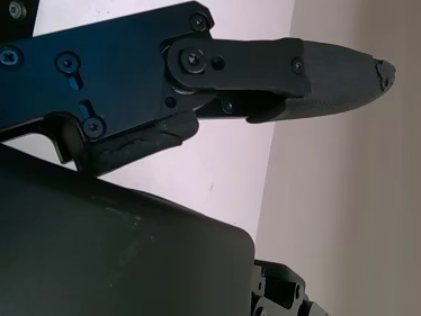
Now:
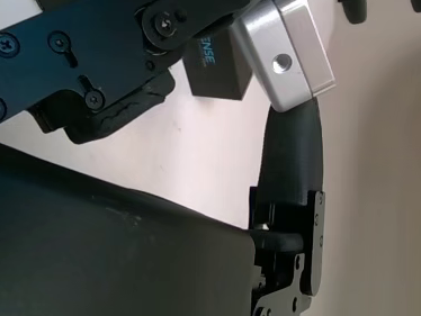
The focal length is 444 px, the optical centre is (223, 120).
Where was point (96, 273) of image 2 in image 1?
on the gripper
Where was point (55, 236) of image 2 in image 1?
on the gripper
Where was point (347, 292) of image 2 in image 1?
[356, 151]
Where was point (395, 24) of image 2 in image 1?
out of view
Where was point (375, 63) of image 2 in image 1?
out of view
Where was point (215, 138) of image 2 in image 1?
out of view
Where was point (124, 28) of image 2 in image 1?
on the gripper
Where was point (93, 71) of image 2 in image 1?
on the gripper
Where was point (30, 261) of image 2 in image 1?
on the gripper
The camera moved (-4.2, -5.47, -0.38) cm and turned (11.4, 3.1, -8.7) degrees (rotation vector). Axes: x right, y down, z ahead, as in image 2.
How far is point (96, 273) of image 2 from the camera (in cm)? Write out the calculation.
In image 1: it moves with the camera, so can't triangulate
Estimated depth: about 6.5 cm
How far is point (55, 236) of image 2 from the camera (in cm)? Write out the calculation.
In image 1: it moves with the camera, so can't triangulate
Estimated depth: about 6.0 cm
